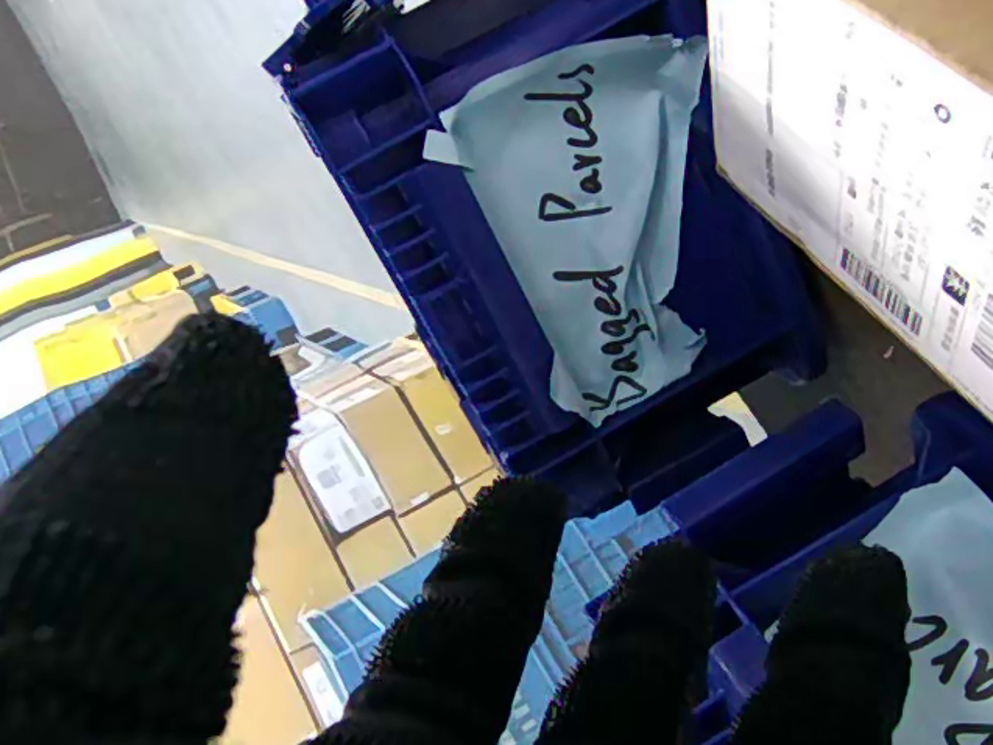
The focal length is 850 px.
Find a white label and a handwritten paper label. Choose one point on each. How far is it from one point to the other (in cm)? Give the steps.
White label: at (987, 237), depth ≈ 15.9 cm
Handwritten paper label: at (563, 141), depth ≈ 29.8 cm
Difference across the image ≈ 9.8 cm
Depth difference = 29.8 - 15.9 = 13.9 cm
Total distance = sqrt(difference across the image^2 + depth difference^2) = sqrt(9.8^2 + 13.9^2) = 17.0 cm
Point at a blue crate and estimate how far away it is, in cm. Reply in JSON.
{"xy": [376, 66], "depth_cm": 27.6}
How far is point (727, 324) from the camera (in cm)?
32.6
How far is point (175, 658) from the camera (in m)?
0.066
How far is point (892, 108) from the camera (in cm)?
16.6
